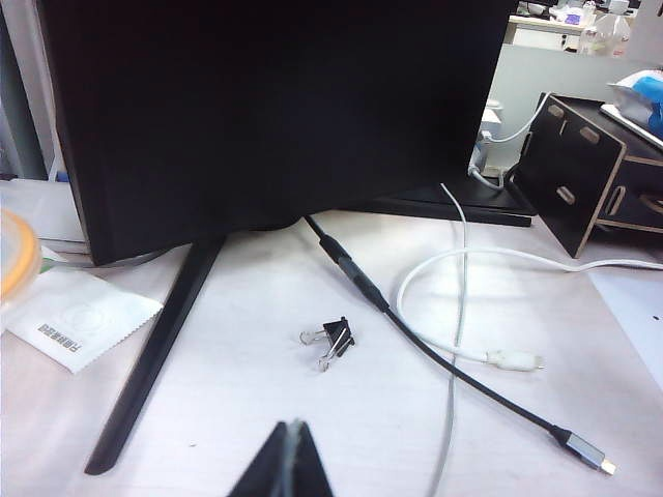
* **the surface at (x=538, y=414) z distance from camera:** 298 millimetres
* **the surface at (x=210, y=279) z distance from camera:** 377 millimetres
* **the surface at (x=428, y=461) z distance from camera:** 259 millimetres
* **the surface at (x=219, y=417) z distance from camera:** 268 millimetres
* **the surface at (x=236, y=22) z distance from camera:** 278 millimetres
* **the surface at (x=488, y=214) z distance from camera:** 529 millimetres
